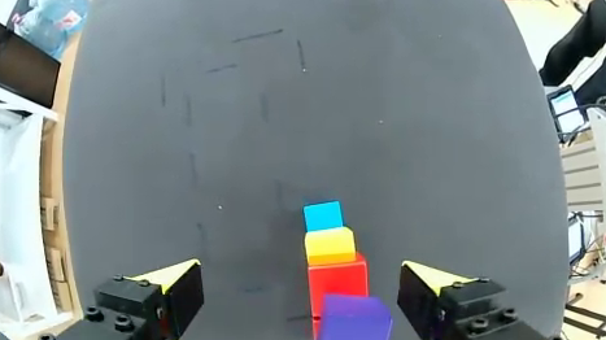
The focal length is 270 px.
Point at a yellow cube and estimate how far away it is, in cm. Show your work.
Pixel: (328, 247)
Opposite edges: (305, 250), (355, 242)
Apparent size = sqrt((355 - 305)**2 + (250 - 242)**2) = 51 px
Actual size ~ 3.1 cm
Depth = focal length * actual size / apparent size = 270 * 3.1 / 51 = 16.4 cm
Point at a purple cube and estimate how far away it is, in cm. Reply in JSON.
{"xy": [357, 322], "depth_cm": 10.1}
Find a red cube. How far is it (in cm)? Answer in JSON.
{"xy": [345, 279], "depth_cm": 13.3}
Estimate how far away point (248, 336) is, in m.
0.24
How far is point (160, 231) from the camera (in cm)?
25.9
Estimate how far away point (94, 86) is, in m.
0.29
